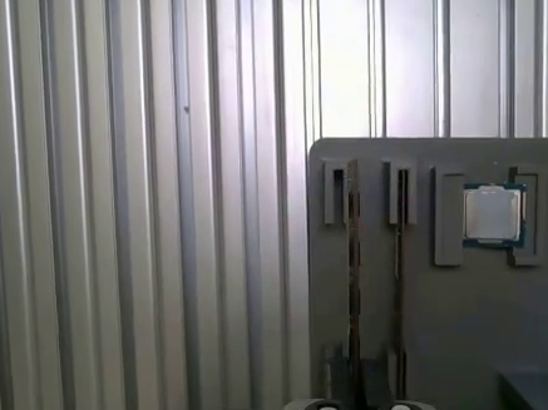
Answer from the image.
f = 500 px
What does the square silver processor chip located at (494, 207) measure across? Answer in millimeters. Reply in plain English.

The true width of the square silver processor chip located at (494, 207) is 34 mm.

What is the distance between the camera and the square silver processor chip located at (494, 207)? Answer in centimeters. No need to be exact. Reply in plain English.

The estimated depth of the square silver processor chip located at (494, 207) from the camera is 29 cm.

